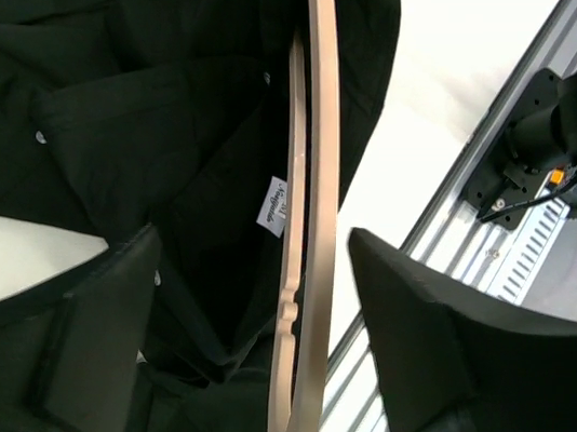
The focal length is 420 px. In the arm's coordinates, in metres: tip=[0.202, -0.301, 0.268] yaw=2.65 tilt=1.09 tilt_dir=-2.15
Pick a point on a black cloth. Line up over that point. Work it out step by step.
Black cloth: pixel (129, 113)
Where the gripper would land: (214, 255)
Error right in the image ~ -0.072 m
Error up in the image ~ 0.110 m
Image right, in the arm's axes = (cos(yaw), sin(yaw)) = (cos(2.65), sin(2.65)) = (-0.882, 0.472)
Image up, in the arm's axes = (-sin(yaw), cos(yaw)) = (-0.472, -0.882)
Move = error right * image right + error up * image up = -0.072 * (-0.882, 0.472) + 0.110 * (-0.472, -0.882) = (0.012, -0.131) m
Target = tip + move = (0.202, -0.301) + (0.012, -0.131) = (0.214, -0.432) m
Distance to move = sqrt(0.012**2 + (-0.131)**2) = 0.132 m
Lined up already (within 0.02 m)? 0.132 >= 0.02, so no
